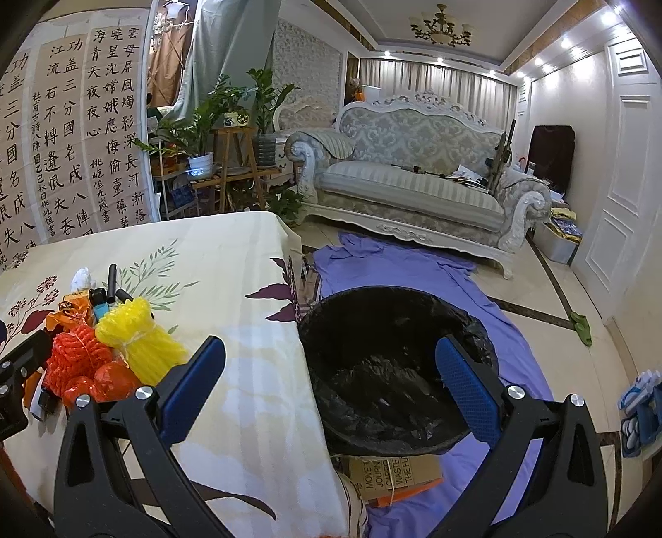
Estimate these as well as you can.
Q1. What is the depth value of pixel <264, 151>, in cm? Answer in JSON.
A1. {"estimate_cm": 137.4}

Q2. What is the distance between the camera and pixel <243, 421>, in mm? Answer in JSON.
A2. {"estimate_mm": 151}

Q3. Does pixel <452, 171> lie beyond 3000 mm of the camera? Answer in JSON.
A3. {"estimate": false}

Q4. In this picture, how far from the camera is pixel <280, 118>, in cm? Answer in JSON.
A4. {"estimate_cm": 279.2}

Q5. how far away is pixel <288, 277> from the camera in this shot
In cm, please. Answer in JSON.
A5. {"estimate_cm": 30.8}

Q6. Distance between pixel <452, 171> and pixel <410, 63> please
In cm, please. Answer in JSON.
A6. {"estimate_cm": 446.5}

